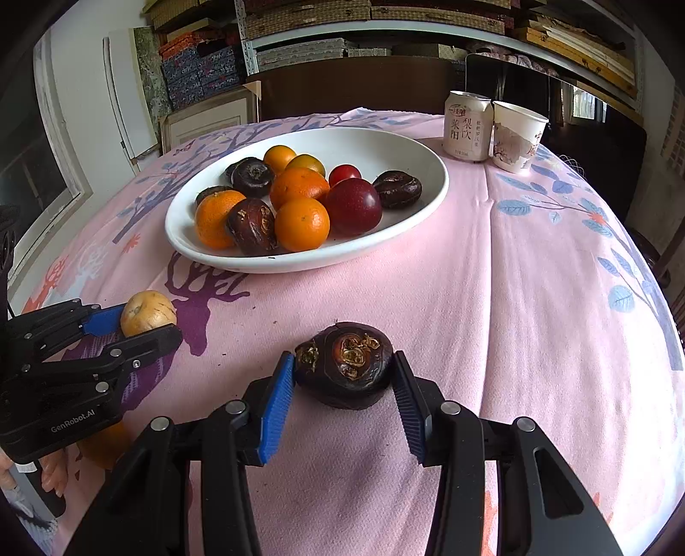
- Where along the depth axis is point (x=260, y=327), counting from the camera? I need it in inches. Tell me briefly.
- It's 6 inches away.
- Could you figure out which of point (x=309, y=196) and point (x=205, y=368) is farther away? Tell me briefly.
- point (x=309, y=196)
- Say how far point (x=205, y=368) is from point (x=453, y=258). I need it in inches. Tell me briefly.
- 7 inches or so.
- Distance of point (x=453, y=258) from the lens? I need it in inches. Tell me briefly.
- Approximately 7 inches.
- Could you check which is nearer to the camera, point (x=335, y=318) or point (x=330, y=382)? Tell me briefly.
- That's point (x=330, y=382).
